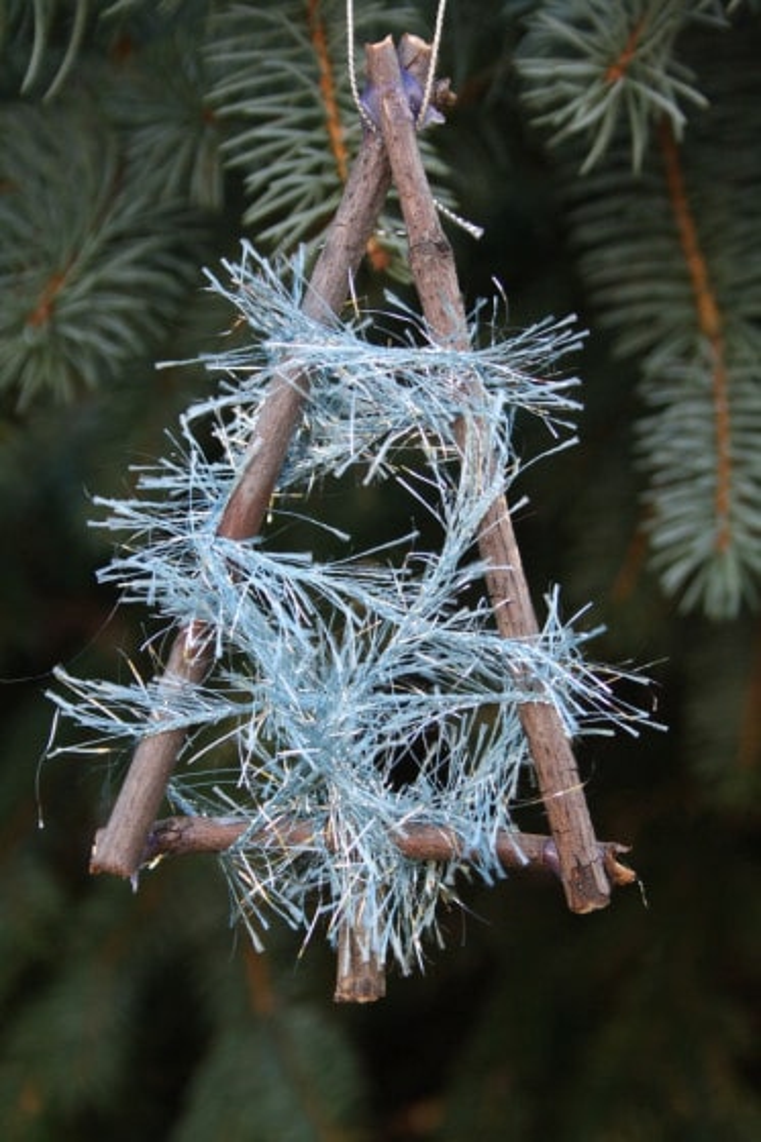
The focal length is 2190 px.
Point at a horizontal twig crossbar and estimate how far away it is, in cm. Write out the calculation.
Pixel: (402, 837)
Endpoints: (96, 841), (635, 873)
Size in the image = sqrt((635 - 96)^2 + (873 - 841)^2) = 540 px
Real size ≈ 7.9 cm
Depth = focal length * real size / size in the image = 2190 * 7.9 / 540 = 32.0 cm
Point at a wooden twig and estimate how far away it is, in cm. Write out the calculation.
Pixel: (494, 521)
Endpoints: (378, 43), (592, 906)
Size in the image = sqrt((592 - 378)^2 + (906 - 43)^2) = 889 px
Real size ≈ 12.9 cm
Depth = focal length * real size / size in the image = 2190 * 12.9 / 889 = 31.8 cm
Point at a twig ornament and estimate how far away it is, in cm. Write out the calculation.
Pixel: (372, 635)
Endpoints: (347, 994), (372, 47)
Size in the image = sqrt((372 - 347)^2 + (994 - 47)^2) = 947 px
Real size ≈ 14.1 cm
Depth = focal length * real size / size in the image = 2190 * 14.1 / 947 = 32.6 cm
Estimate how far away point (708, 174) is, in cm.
40.2
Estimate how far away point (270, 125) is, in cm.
37.4
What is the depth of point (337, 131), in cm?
37.3
